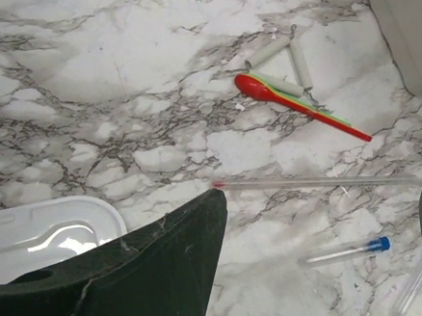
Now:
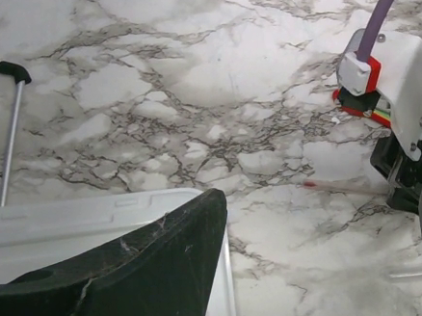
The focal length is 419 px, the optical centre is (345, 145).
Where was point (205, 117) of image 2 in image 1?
[91, 114]
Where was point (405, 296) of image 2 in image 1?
[324, 278]
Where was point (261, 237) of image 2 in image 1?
hidden
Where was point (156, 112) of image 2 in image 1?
[29, 113]
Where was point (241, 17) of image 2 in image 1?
out of view
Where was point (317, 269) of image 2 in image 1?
[232, 264]
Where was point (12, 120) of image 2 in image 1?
out of view
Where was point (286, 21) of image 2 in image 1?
[177, 2]
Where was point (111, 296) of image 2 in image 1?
on the gripper
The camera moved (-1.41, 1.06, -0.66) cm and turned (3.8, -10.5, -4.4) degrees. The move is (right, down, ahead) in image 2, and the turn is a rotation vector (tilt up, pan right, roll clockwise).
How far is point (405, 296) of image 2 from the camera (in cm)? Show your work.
Match in image 1: (324, 278)
Lens distortion: small
Without the rotation = (324, 278) rotated by (-3.8, 10.5, 4.4) degrees = (390, 311)
Parallax in x = 390 - 405 = -15 px
Pixels from centre = 390 - 345 = 45 px
Depth = (focal length * move right - pixels from centre * move ahead) / parallax = (419 * (-1.41) - 45 * (-0.66)) / (-15) = (-590.79 - (-29.7)) / (-15) = -561.09 / (-15) = 37.4 cm
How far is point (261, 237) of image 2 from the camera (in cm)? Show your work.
Match in image 1: hidden, so can't triangulate
Estimated depth ~ 35.3 cm
